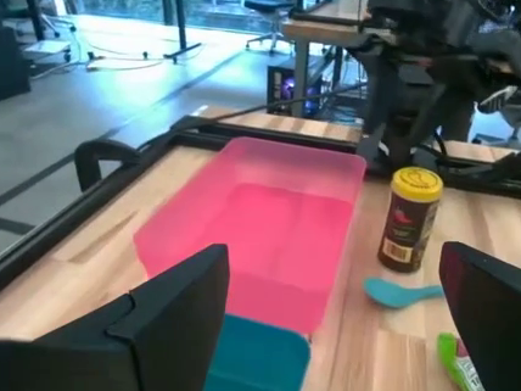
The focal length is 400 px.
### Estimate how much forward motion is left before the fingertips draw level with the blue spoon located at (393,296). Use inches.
9.5 in.

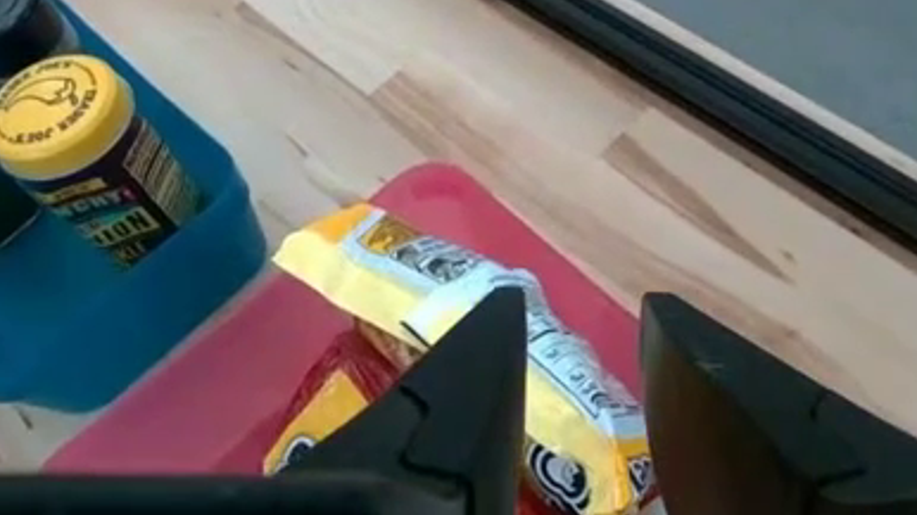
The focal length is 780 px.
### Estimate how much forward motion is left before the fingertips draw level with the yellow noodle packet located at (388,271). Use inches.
4.0 in.

